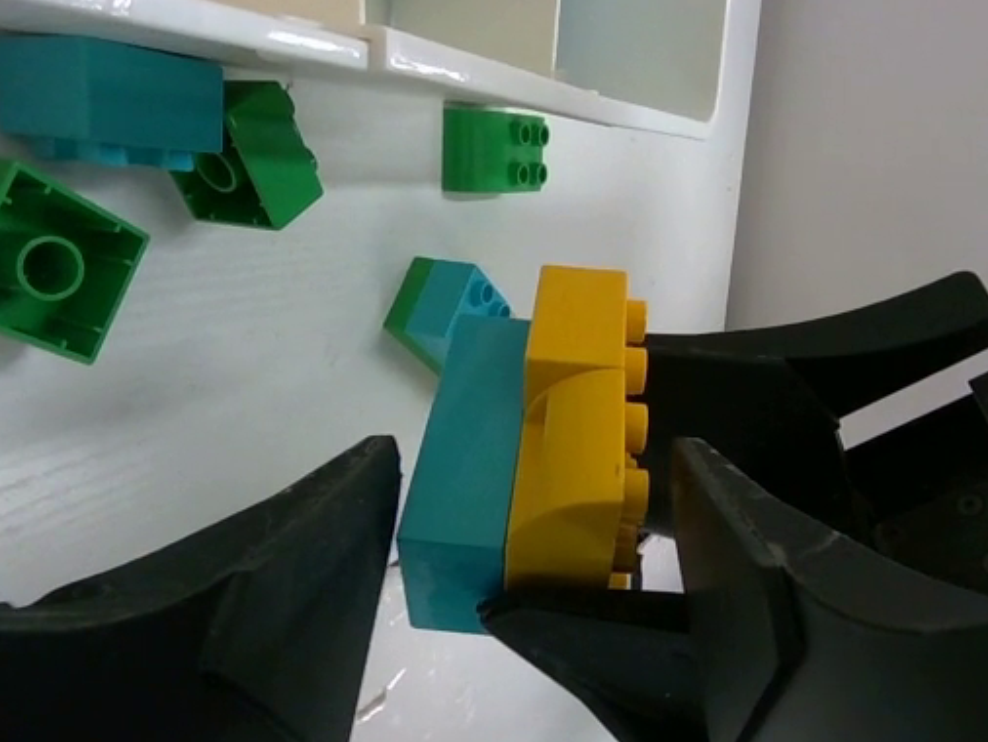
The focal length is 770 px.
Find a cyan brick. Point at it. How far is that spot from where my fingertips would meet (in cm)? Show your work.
Where the fingertips would meet: pixel (544, 449), depth ≈ 14.9 cm
Cyan brick: pixel (457, 475), depth ≈ 14.3 cm
Forward = object depth − fingertip depth = 14.3 − 14.9 = -0.6 cm
Right of the fingertips ≈ -1.6 cm
Down from the fingertips ≈ 0.4 cm
Distance = √(forward² + right² + down²) = √((-0.6)² + (-1.6)² + 0.4²) = 1.8 cm
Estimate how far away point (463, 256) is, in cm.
32.2
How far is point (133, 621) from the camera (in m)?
0.060
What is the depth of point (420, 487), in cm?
14.1
